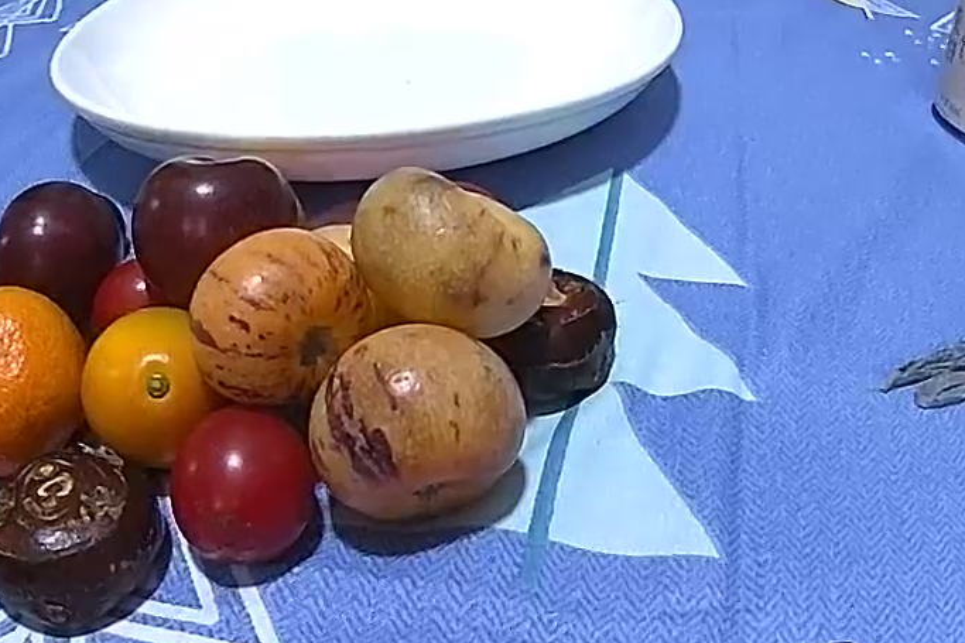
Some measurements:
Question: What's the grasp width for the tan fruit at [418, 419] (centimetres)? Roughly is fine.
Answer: 4 cm

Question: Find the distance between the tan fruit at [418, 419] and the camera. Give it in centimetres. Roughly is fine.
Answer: 16 cm

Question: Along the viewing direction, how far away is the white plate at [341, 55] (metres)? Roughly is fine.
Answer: 0.36 m

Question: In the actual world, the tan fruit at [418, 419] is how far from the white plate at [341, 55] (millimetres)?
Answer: 256 mm

